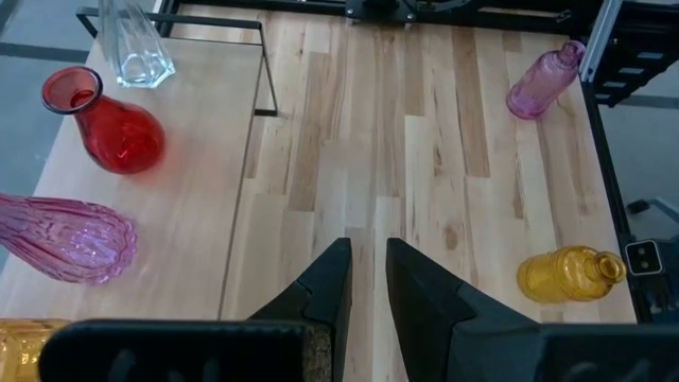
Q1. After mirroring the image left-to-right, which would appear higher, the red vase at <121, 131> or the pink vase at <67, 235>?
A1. The red vase

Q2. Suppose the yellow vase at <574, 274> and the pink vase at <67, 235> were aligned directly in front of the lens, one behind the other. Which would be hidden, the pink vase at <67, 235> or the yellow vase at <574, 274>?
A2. The yellow vase

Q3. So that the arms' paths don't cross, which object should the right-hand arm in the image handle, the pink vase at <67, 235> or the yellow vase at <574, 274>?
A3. The yellow vase

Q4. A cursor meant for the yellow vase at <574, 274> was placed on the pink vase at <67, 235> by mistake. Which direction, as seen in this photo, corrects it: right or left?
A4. Right

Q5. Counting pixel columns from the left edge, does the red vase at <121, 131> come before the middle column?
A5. Yes

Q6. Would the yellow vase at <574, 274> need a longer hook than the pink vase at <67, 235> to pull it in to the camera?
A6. Yes

